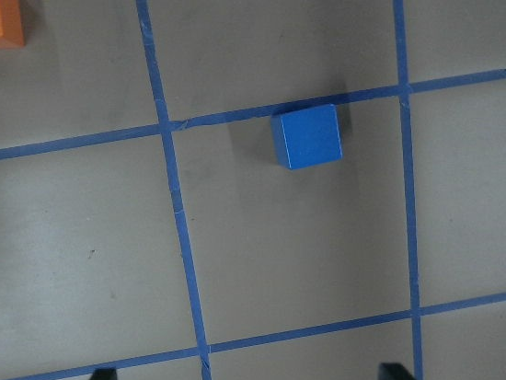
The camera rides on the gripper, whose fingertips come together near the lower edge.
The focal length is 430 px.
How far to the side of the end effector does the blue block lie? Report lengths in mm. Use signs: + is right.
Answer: 69
